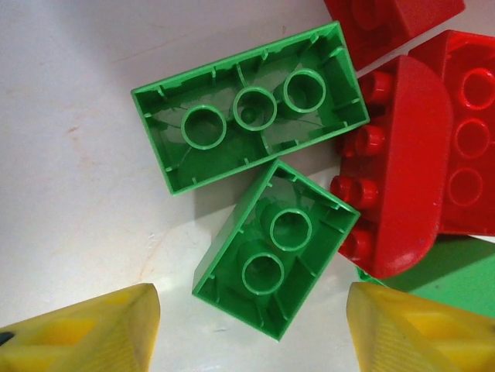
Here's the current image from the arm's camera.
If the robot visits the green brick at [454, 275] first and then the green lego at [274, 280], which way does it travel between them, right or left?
left
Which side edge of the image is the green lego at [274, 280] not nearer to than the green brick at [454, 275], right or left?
right
